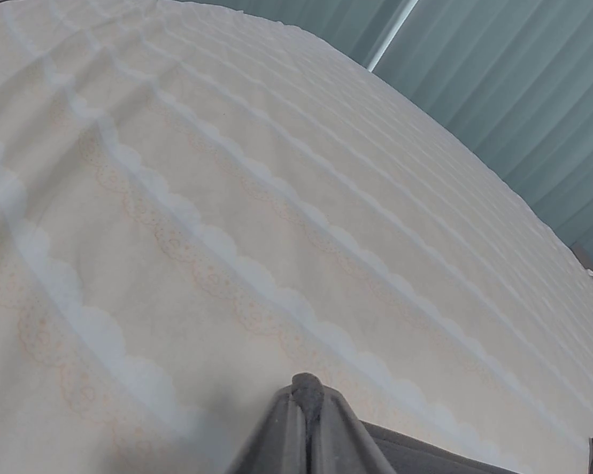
Could you estimate how far pixel [501, 207] is from the camera? Estimated at 57.7 centimeters.
Camera-to-pixel [447, 287] range? Estimated at 23.0 centimeters.
Estimate the distance that separates pixel [447, 287] and pixel [468, 375]. Approximately 8.4 centimeters.
What distance is pixel [374, 160] from the camera at? Estimated at 33.5 centimeters.
Nearer to camera: pixel [404, 286], or pixel [109, 238]? The closer one is pixel [109, 238].
So how far away from us is pixel [179, 459] in this picture? The camera is 8.0 centimeters from pixel [179, 459].
what is distance of pixel [468, 375] to the camera Maybe 16.9 centimeters.
What is the Euclidean distance between pixel [374, 160] and pixel [109, 238]? It comes to 30.0 centimeters.
